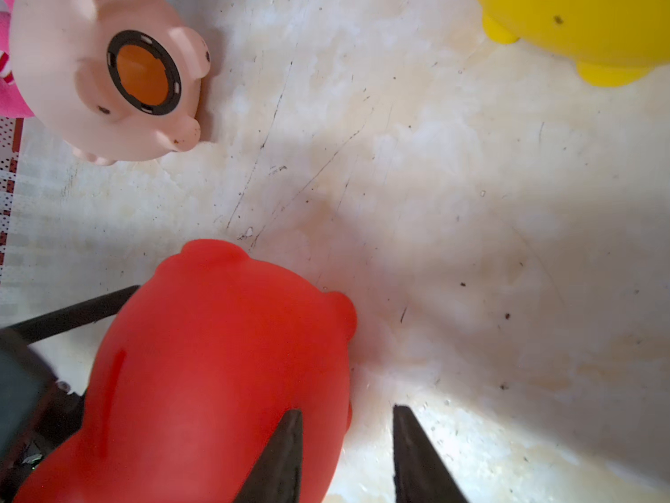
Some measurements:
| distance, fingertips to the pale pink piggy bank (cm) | 22.8 |
